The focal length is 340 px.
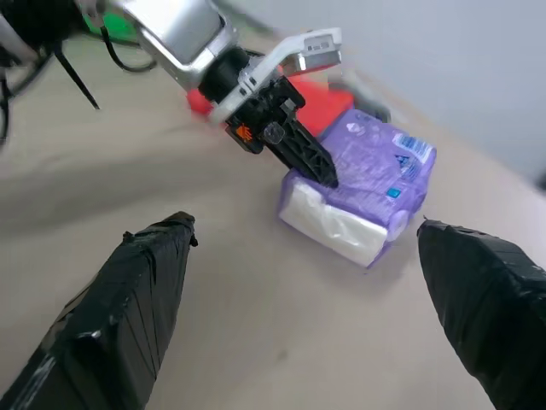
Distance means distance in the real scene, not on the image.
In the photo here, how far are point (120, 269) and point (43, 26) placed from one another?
235 mm

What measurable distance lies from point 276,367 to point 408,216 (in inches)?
6.37

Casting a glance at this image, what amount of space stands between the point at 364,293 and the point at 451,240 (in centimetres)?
23.3

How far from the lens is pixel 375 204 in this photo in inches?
10.80

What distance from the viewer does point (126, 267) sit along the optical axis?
2.60 inches

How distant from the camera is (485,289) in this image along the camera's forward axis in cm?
6.8

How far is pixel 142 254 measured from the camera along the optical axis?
0.232 feet

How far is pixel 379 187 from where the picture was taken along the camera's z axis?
28.5cm

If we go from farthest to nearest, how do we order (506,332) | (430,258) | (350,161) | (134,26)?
(350,161)
(134,26)
(430,258)
(506,332)

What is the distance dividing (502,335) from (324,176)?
0.22 metres

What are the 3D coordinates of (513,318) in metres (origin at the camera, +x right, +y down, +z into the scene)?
(0.045, 0.021, 0.061)

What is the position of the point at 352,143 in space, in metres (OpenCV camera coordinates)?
(0.078, -0.056, 0.313)

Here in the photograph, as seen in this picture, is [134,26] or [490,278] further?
[134,26]

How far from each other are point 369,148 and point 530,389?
269 mm

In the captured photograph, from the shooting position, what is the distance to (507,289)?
0.206 ft

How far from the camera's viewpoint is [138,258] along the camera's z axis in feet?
0.23

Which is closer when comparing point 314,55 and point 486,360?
point 486,360

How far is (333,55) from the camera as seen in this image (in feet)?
0.84

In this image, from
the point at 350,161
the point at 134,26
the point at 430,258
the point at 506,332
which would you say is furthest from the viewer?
the point at 350,161

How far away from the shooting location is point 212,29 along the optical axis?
8.81 inches

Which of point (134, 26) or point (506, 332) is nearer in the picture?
point (506, 332)

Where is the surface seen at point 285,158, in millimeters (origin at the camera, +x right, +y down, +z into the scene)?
(14, -37, 272)

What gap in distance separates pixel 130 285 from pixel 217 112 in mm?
200
